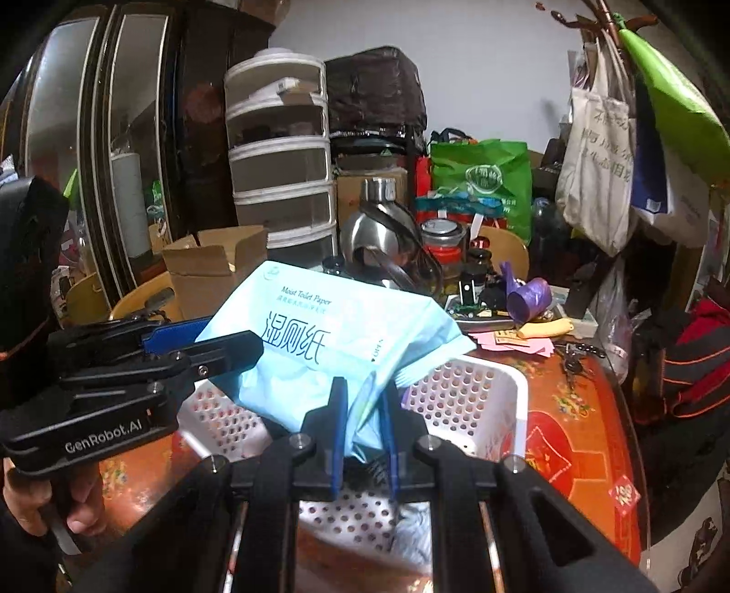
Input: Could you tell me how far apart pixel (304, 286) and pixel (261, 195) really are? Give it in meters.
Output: 0.458 m
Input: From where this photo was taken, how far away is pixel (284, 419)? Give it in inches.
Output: 5.0 in
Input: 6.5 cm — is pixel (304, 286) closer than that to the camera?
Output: No
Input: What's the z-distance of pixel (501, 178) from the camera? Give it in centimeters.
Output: 78.0 cm
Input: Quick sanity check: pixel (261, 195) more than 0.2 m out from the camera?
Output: Yes
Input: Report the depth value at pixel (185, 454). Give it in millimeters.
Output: 295 mm
